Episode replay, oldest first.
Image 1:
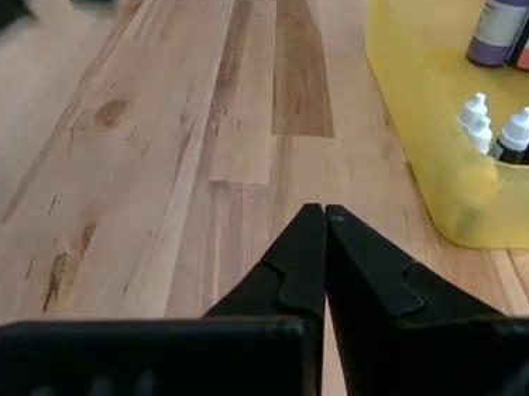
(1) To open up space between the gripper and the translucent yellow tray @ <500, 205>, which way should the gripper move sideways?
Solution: left
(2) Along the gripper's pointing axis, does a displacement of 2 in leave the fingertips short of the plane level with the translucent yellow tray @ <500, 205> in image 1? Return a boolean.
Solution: true
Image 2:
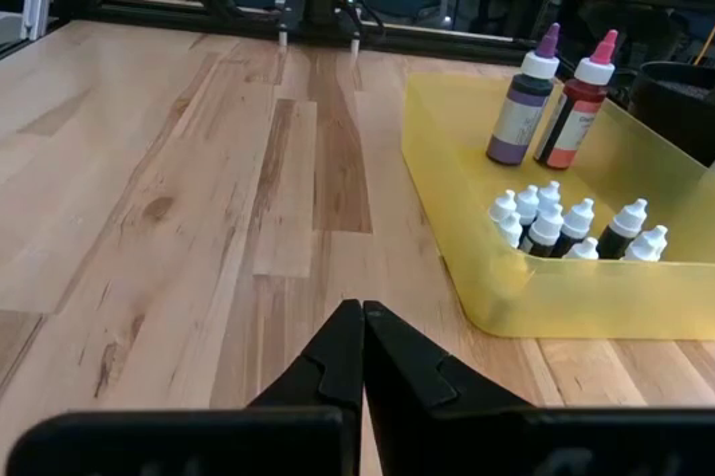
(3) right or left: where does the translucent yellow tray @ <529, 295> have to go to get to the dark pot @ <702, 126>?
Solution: right
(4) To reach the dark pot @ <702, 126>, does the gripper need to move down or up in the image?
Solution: up
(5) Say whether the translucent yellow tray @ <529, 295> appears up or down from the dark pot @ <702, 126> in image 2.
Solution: down
